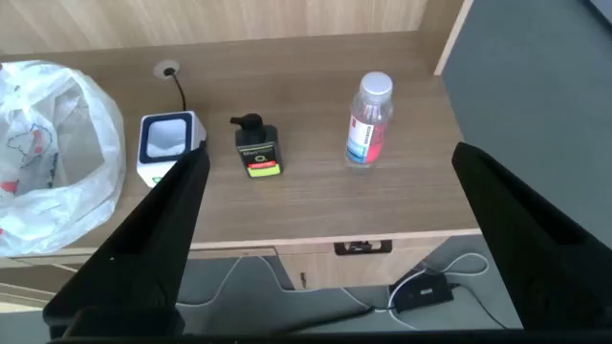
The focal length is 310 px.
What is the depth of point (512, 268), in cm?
9.0
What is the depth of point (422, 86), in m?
0.649
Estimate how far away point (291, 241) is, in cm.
51.0
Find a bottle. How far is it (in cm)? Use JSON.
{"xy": [373, 106], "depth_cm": 41.0}
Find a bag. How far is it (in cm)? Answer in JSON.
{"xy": [62, 139], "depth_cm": 57.8}
